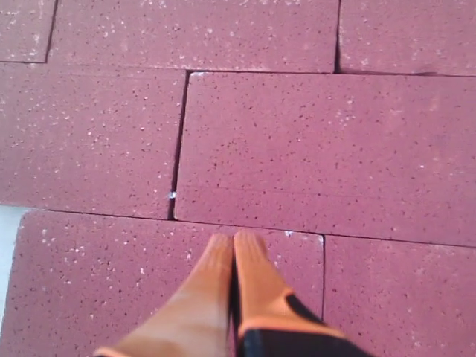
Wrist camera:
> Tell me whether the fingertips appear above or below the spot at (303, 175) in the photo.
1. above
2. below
2
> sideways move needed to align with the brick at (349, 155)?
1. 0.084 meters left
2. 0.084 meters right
2
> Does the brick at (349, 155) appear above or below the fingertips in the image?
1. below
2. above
2
